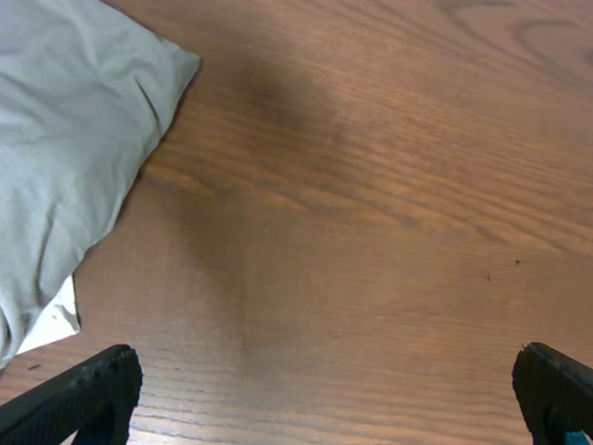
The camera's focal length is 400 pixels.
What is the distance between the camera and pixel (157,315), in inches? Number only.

11.8

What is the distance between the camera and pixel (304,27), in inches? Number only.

14.8

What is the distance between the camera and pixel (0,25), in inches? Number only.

10.3

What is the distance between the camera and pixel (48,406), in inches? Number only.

2.7

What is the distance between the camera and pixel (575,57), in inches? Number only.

17.6

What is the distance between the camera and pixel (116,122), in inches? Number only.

10.9

